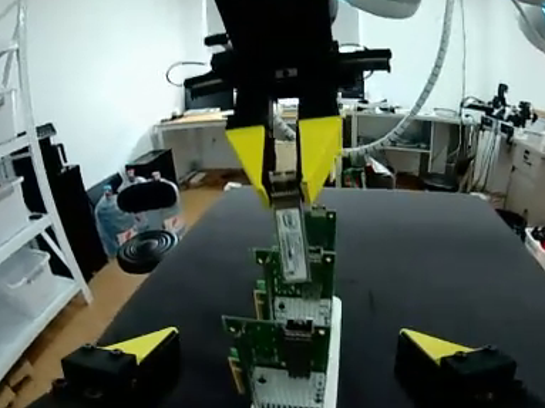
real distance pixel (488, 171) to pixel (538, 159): 0.765 m.
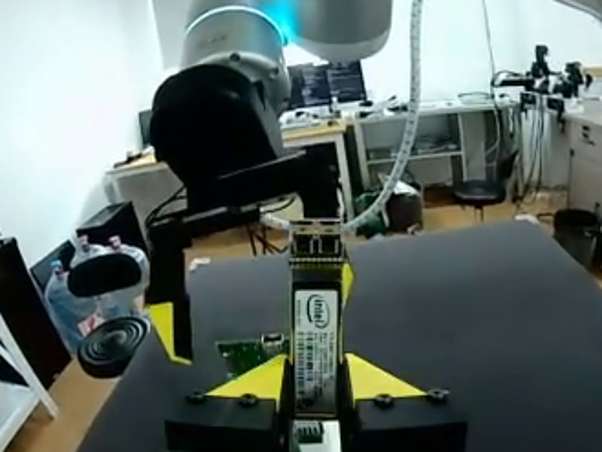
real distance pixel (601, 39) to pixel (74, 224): 4.351 m.
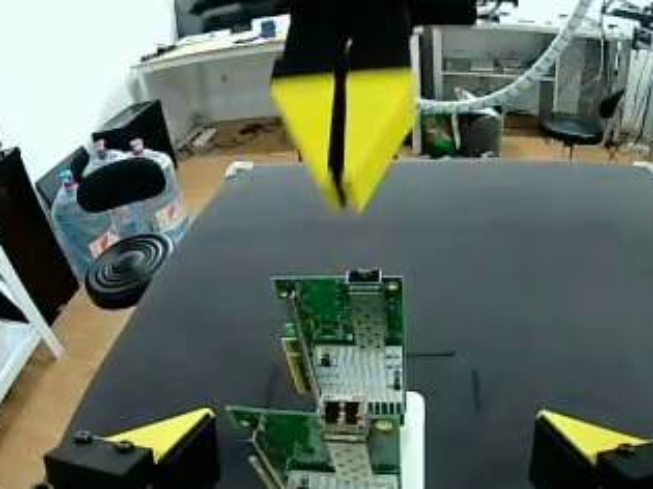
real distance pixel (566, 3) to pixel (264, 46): 1.975 m.
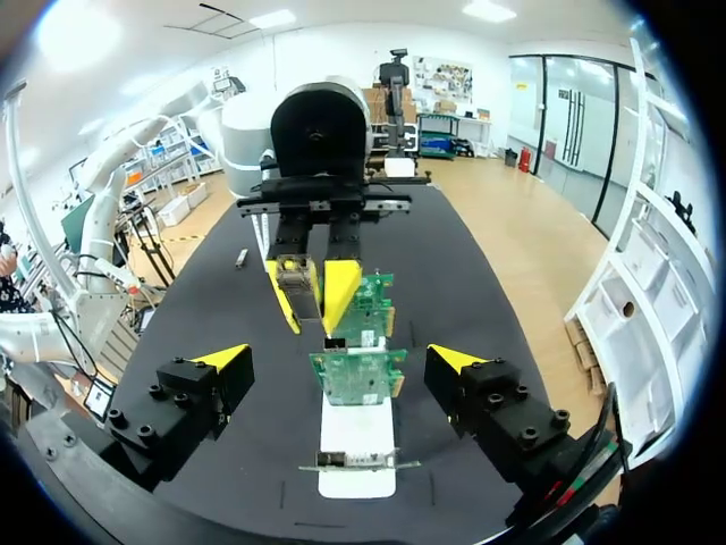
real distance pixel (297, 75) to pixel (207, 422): 4.475 m.
